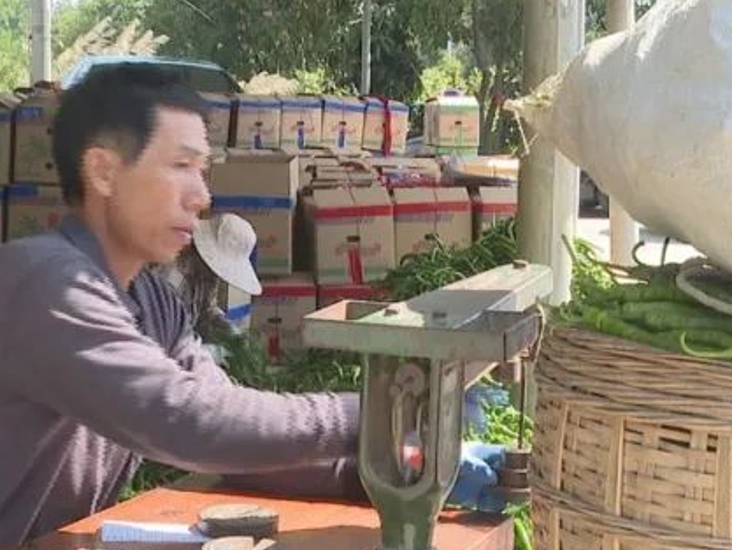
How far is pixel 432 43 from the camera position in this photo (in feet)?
68.5

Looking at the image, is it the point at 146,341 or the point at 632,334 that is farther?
the point at 146,341

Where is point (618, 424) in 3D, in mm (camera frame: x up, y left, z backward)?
(-160, -272, -1461)

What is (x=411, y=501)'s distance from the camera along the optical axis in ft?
5.23

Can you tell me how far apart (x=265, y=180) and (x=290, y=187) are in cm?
12

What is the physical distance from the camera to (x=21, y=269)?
7.25 feet

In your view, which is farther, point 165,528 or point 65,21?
point 65,21

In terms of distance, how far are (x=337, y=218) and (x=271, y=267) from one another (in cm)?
40

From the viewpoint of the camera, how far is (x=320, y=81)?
21.6 meters

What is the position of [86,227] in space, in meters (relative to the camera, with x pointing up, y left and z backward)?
(0.08, 0.48, -2.39)

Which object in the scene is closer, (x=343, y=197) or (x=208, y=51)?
(x=343, y=197)

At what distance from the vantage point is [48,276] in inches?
85.7

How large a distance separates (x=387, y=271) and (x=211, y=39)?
20.9m

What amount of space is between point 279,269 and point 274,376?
1.25 m

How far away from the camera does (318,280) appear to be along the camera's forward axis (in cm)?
662

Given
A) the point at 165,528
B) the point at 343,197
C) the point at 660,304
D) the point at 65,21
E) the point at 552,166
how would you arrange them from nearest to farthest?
the point at 660,304
the point at 165,528
the point at 552,166
the point at 343,197
the point at 65,21

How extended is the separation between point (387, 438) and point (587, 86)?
0.47 meters

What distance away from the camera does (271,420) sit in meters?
2.04

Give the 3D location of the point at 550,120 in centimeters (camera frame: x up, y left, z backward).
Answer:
(19, -23, -166)

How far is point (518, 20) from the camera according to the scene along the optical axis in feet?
67.0

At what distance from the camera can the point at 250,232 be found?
524 centimetres

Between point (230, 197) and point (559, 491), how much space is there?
5172 millimetres

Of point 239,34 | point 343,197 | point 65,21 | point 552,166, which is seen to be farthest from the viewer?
point 65,21
